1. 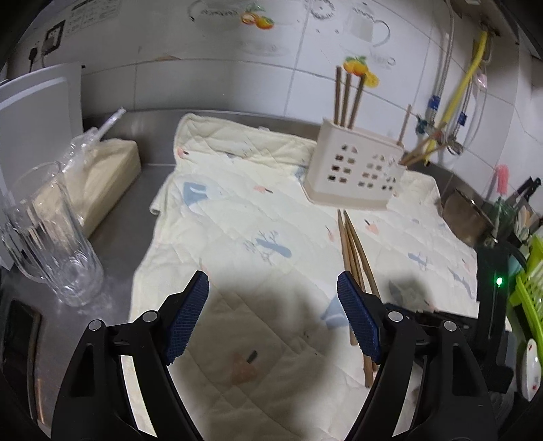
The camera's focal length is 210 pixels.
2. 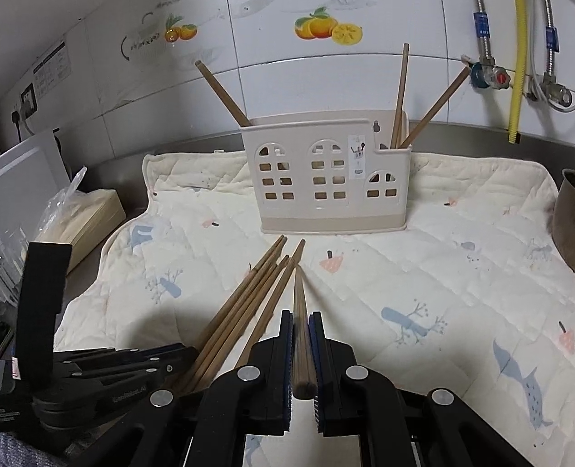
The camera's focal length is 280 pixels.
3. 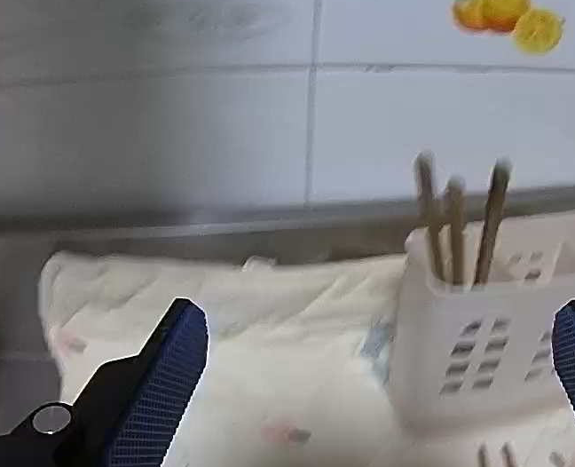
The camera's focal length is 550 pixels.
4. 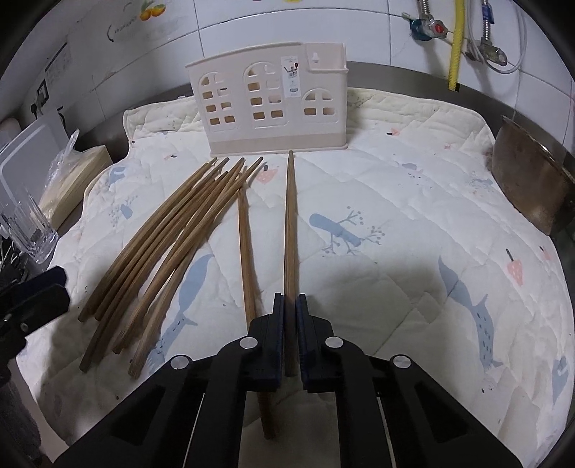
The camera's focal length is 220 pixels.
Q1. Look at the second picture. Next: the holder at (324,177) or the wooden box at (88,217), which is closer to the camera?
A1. the holder

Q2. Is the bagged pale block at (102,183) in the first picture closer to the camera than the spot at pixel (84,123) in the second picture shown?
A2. yes

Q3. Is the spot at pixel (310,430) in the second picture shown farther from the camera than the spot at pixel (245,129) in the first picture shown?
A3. no

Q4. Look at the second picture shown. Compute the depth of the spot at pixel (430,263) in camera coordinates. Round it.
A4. approximately 27cm

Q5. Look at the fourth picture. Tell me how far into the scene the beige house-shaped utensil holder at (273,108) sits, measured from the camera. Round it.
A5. approximately 22cm

